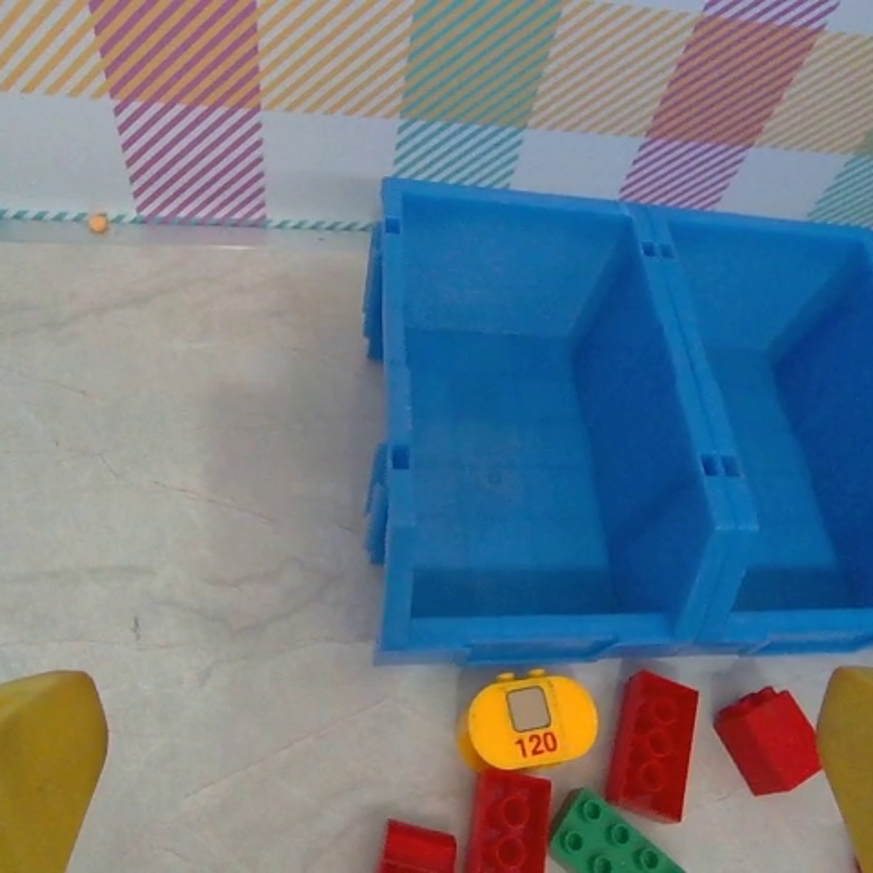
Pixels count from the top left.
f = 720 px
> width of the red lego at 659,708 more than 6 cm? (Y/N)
N
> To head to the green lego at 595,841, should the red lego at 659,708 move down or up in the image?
down
